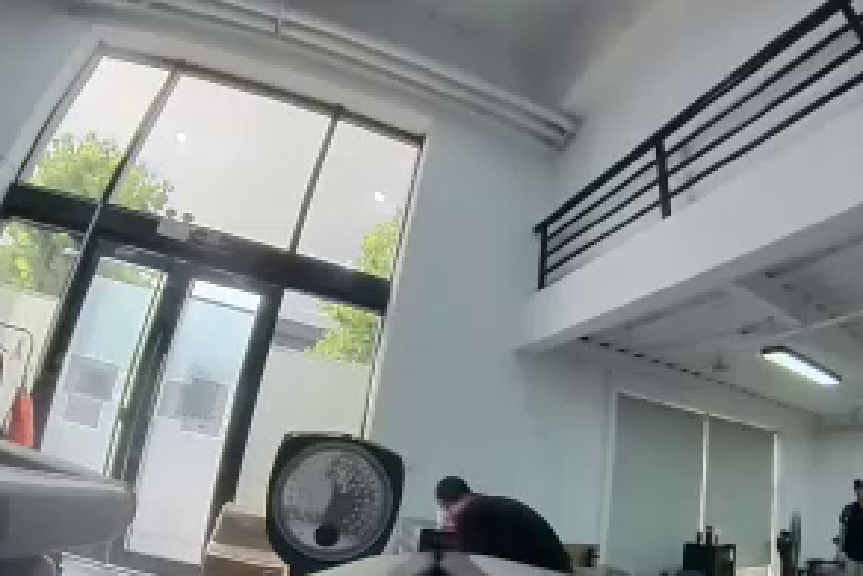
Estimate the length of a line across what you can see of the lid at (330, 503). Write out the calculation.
True span ≈ 25.7 cm
Edges: (267, 503), (400, 503)
Span in pixels = 400 - 267 = 133 px
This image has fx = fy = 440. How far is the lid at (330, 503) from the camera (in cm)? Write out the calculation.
Distance = focal length · true span / span in pixels = 440 · 25.7 / 133 = 85.0 cm
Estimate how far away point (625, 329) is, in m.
3.71
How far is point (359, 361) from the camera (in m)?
3.70
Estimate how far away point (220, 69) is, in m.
3.70
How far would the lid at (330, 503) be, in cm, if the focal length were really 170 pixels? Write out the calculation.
Distance = focal length · true span / span in pixels = 170 · 25.7 / 133 = 32.8 cm
